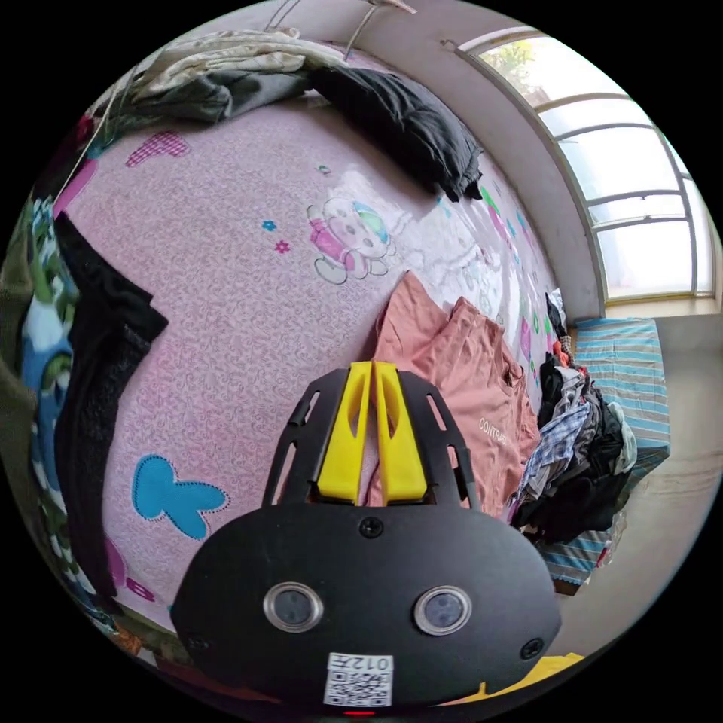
For pixel (410, 448) versus pixel (220, 254), the deeper object is pixel (220, 254).
The segment joining pixel (420, 264) and pixel (410, 448) has a length of 0.39 meters.
Of pixel (338, 303) and pixel (420, 264), the lower depth value goes to pixel (338, 303).
The estimated distance from pixel (215, 302) to pixel (410, 215) is 0.40 meters.
A string stretched from pixel (220, 254) to pixel (338, 303) would measure 0.17 meters.
